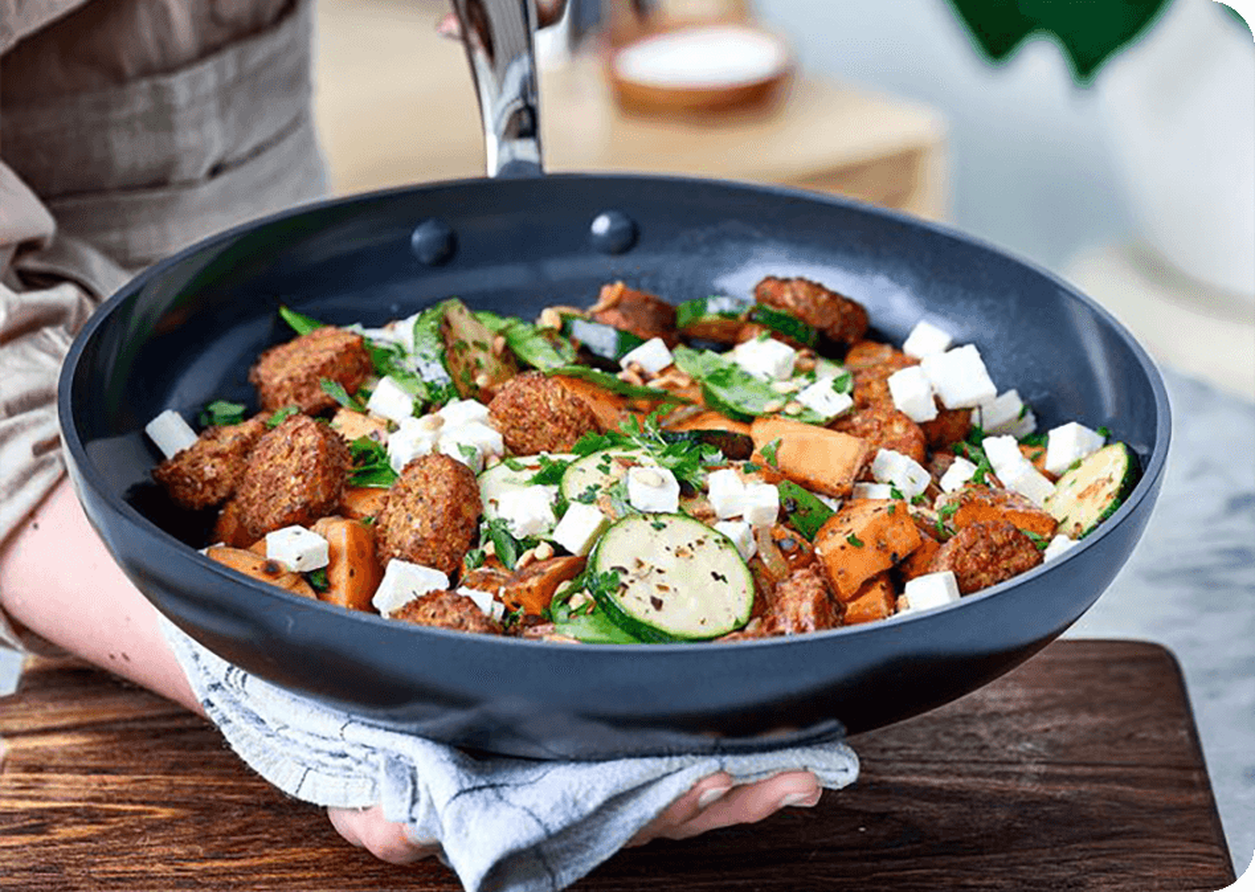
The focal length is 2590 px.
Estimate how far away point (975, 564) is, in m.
0.608
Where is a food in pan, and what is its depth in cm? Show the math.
Location: (638, 469)
Edges: (155, 469), (1135, 475)
Apparent size = sqrt((1135 - 155)^2 + (475 - 469)^2) = 980 px
Real size: about 24.7 cm
Distance = focal length * real size / apparent size = 2590 * 24.7 / 980 = 65.3 cm
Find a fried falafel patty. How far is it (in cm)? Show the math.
Location: (293, 477)
Edges: (244, 527), (335, 432)
Apparent size = sqrt((335 - 244)^2 + (527 - 432)^2) = 132 px
Real size: about 3.3 cm
Distance = focal length * real size / apparent size = 2590 * 3.3 / 132 = 64.8 cm
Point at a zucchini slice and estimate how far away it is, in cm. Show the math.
Location: (673, 579)
Edges: (593, 553), (752, 605)
Apparent size = sqrt((752 - 593)^2 + (605 - 553)^2) = 167 px
Real size: about 3.8 cm
Distance = focal length * real size / apparent size = 2590 * 3.8 / 167 = 58.9 cm
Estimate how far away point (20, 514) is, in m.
0.708
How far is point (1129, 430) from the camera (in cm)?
66.1
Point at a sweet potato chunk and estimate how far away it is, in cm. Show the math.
Location: (997, 510)
Edges: (941, 498), (1057, 523)
Apparent size = sqrt((1057 - 941)^2 + (523 - 498)^2) = 119 px
Real size: about 2.9 cm
Distance = focal length * real size / apparent size = 2590 * 2.9 / 119 = 63.1 cm
